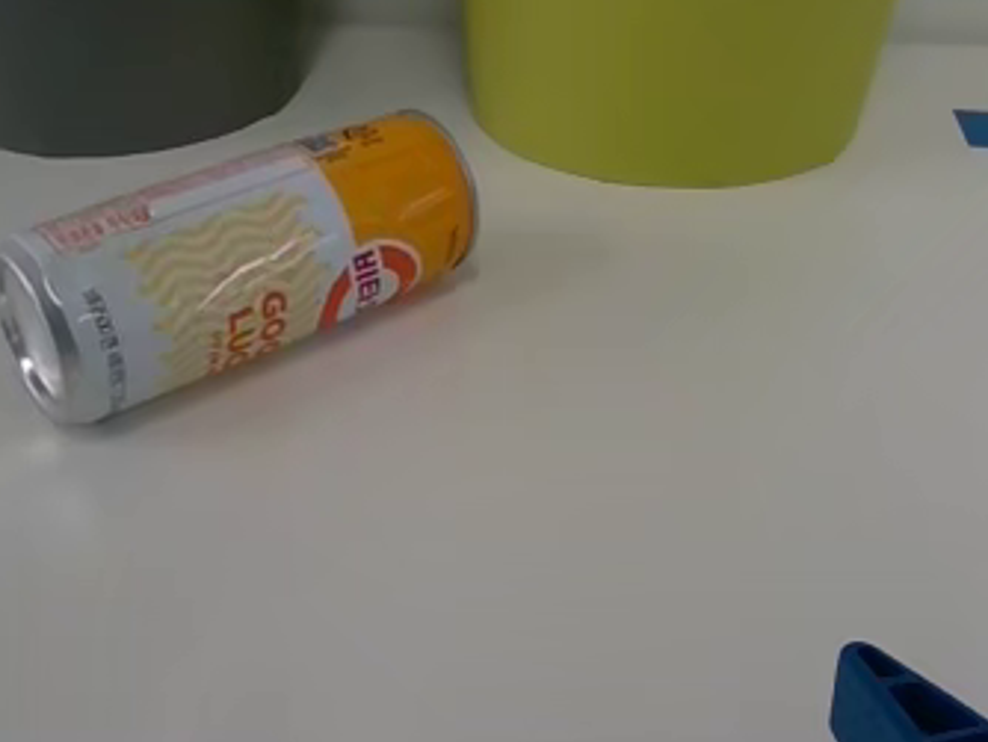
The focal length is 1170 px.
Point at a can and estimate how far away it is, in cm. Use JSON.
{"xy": [238, 267], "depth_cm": 30.5}
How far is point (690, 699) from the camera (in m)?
0.230
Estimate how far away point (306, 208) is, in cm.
31.5
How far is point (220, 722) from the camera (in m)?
0.228
